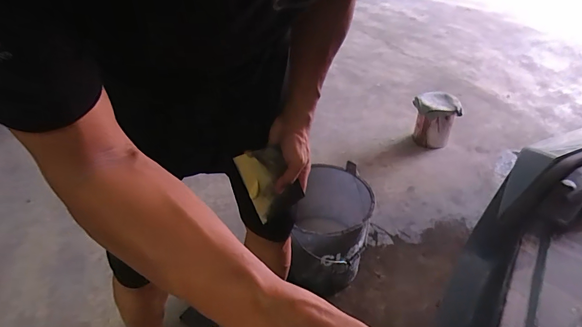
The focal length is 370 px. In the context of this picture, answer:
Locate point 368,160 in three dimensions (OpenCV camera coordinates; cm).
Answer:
(38.3, -1.6, 179.8)

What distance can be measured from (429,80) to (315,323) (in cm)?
274.1

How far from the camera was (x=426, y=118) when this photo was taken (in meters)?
1.793

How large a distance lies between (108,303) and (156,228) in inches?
39.83

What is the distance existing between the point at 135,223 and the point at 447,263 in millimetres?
1185

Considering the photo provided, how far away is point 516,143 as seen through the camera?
1.891 metres

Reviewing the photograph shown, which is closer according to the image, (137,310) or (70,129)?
(70,129)

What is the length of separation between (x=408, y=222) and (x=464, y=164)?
1.769 ft

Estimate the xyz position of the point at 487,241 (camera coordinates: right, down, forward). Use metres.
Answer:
(0.274, 0.109, 0.510)

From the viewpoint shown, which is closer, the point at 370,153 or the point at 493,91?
the point at 370,153

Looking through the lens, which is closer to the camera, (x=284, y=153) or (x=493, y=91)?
(x=284, y=153)

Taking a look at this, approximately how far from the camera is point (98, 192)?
10.99 inches

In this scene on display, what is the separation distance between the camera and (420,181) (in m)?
1.589

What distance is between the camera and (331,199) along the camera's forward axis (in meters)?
1.233

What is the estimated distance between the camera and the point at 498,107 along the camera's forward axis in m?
2.266

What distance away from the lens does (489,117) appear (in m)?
2.131

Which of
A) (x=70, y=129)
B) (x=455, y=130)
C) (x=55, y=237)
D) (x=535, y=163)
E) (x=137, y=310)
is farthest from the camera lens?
(x=455, y=130)

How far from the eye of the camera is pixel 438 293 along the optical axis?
1127 mm

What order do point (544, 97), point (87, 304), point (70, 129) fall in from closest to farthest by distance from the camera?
point (70, 129), point (87, 304), point (544, 97)

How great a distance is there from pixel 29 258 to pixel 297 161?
3.613 feet

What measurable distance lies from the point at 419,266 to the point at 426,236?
0.150 meters

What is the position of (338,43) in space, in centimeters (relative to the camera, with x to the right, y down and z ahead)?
(6.8, -17.3, 52.7)

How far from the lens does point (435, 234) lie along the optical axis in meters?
1.345
